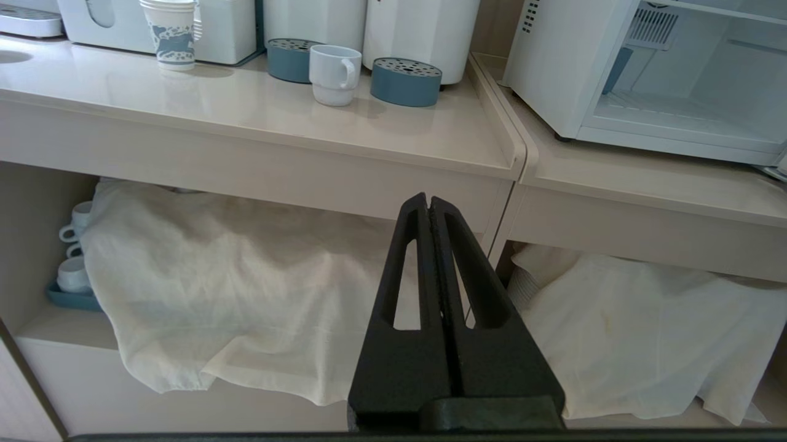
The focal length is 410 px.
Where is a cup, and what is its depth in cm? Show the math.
Pixel: (334, 60)
Endpoints: (309, 74), (359, 77)
Span in pixels = sqrt((359 - 309)^2 + (77 - 74)^2) = 50 px
True span: about 7.5 cm
Depth = focal length * true span / span in pixels = 410 * 7.5 / 50 = 61.5 cm
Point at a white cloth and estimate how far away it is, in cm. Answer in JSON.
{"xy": [236, 278], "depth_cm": 76.8}
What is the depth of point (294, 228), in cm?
80.0
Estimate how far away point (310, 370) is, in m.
0.776
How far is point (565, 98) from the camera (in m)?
0.602
